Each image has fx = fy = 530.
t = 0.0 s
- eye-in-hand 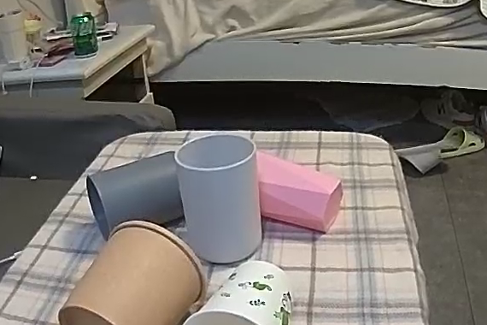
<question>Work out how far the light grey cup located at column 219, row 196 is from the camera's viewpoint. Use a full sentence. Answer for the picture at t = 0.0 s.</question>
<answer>Along the camera's viewing axis, the light grey cup located at column 219, row 196 is 17.3 in out.</answer>
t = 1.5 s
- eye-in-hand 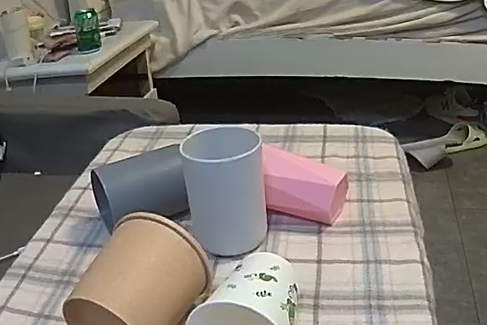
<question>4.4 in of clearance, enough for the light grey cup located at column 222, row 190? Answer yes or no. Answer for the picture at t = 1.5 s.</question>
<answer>Yes</answer>
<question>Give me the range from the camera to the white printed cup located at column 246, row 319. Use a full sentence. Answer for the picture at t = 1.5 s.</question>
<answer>From where the picture was taken, the white printed cup located at column 246, row 319 is about 13.0 in away.</answer>
